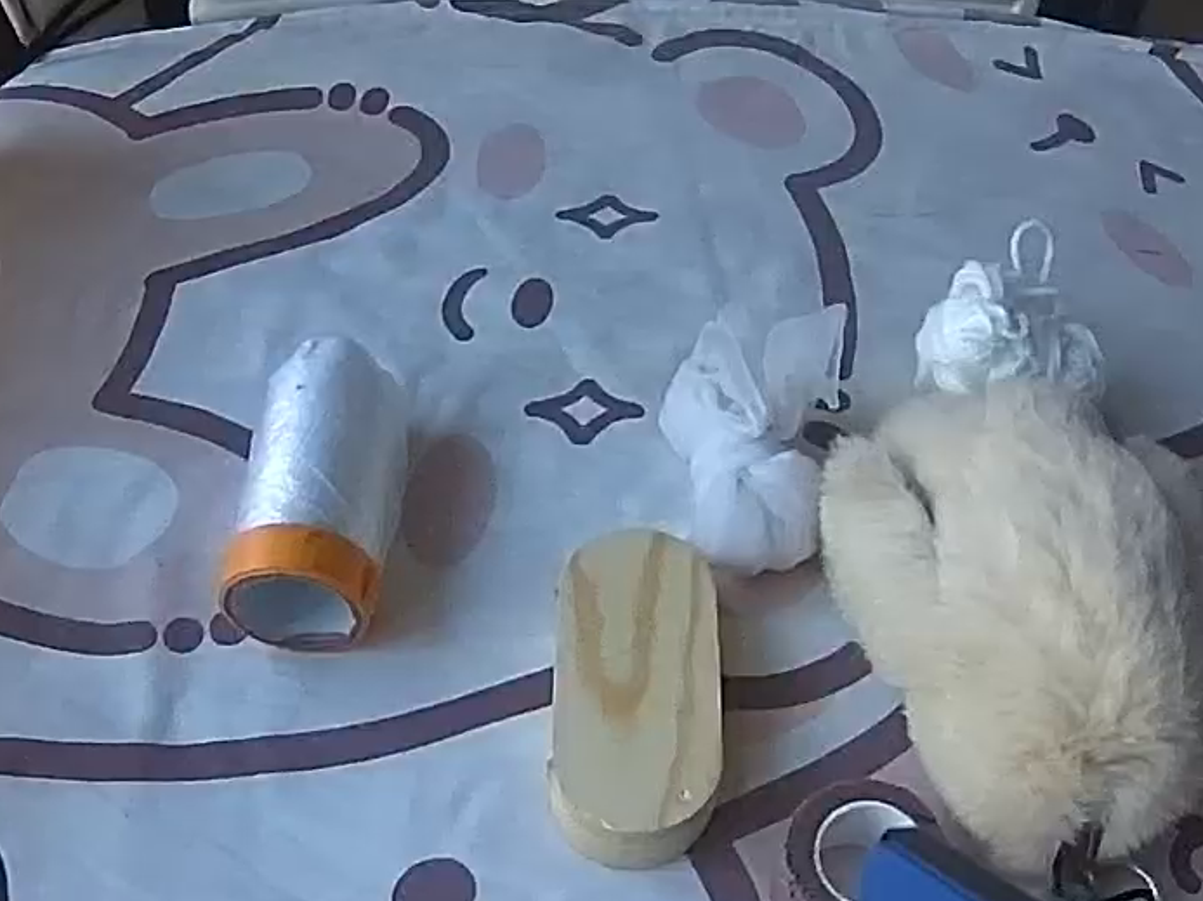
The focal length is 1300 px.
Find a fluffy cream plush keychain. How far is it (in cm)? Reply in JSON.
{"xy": [1028, 610], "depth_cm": 29.0}
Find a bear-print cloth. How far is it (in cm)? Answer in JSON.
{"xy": [264, 835], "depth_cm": 34.1}
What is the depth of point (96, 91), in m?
0.562
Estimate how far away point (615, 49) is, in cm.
53.9
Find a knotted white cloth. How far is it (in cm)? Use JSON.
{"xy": [742, 445], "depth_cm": 37.0}
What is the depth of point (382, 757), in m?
0.352
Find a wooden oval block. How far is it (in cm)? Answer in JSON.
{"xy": [637, 697], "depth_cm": 33.1}
